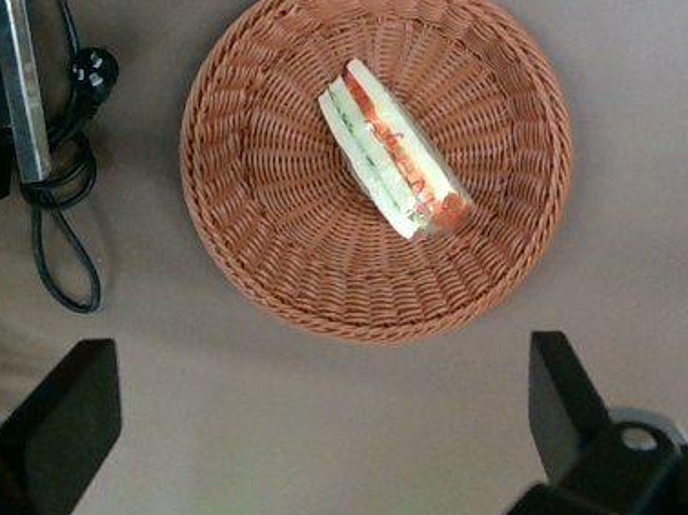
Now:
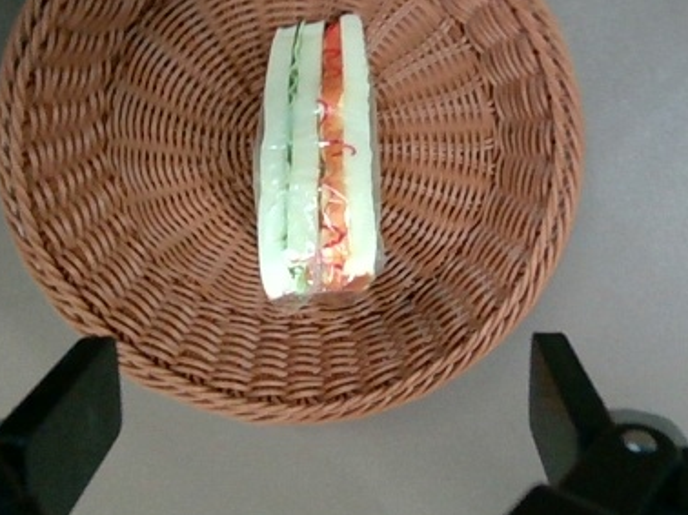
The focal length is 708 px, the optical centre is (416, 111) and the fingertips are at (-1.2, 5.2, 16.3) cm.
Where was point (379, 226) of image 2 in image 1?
[447, 166]
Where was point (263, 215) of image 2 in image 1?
[376, 199]
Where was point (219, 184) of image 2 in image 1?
[334, 198]
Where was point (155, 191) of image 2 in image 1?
[292, 213]
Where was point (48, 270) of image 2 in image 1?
[249, 282]
